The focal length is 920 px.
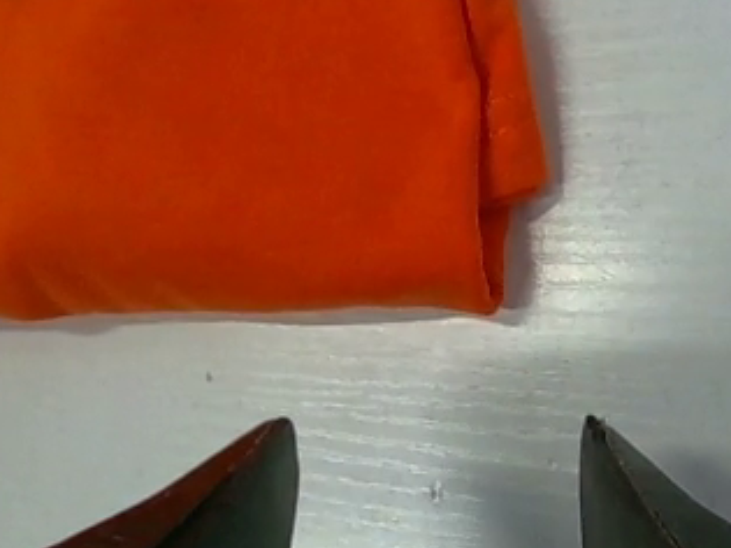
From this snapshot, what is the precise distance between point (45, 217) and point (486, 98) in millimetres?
95

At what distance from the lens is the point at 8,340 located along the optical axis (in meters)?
0.241

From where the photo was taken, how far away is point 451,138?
0.559ft

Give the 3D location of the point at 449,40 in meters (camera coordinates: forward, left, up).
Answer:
(0.174, -0.016, 0.044)

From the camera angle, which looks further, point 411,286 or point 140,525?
point 411,286

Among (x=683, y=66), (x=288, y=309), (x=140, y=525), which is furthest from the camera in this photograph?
(x=288, y=309)

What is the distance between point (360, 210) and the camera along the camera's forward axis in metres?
0.174

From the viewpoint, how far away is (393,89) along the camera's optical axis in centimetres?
17.7

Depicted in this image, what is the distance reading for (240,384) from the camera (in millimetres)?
205

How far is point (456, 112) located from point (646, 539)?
0.098m

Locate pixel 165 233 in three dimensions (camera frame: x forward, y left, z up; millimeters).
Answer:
(188, 39, 8)

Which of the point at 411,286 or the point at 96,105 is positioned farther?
the point at 96,105

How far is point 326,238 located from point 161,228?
1.39 inches

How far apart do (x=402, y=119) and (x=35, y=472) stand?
5.10 inches

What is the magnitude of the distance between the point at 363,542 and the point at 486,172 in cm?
7.8

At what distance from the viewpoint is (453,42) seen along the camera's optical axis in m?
0.174

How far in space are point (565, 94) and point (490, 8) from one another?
2.2 centimetres

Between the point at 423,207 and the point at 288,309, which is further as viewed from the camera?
the point at 288,309

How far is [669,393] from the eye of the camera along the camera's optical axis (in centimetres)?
16.0

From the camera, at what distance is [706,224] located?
161 mm

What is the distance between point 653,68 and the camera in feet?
0.559

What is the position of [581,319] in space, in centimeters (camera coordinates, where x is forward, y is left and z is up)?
(17.0, -4.1, -0.9)

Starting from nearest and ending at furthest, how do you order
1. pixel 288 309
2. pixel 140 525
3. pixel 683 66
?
pixel 140 525 → pixel 683 66 → pixel 288 309
